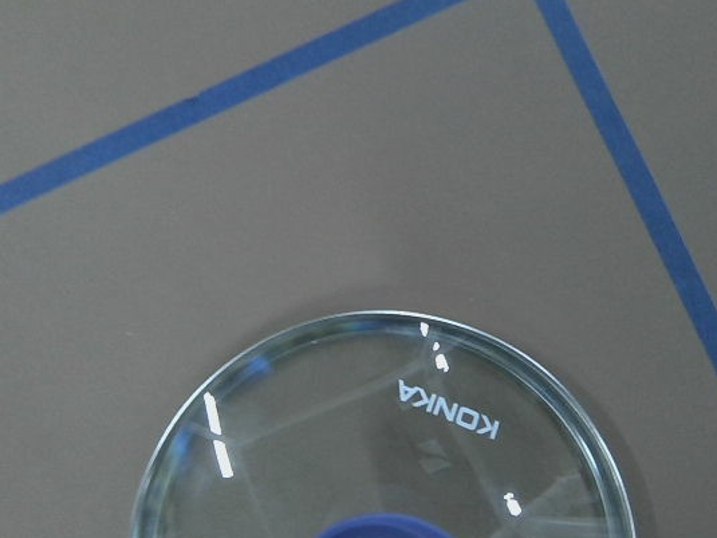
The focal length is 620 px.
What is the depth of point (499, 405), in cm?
22.5
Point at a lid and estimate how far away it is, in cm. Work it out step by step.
Position in the image: (387, 464)
Endpoints: (149, 465), (614, 465)
Size in pixels = 614 − 149 = 465 px
Physical size ≈ 16.9 cm
Depth = focal length × physical size / size in pixels = 620 × 16.9 / 465 = 22.5 cm
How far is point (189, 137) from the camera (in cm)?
23.1
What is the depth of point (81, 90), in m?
0.231
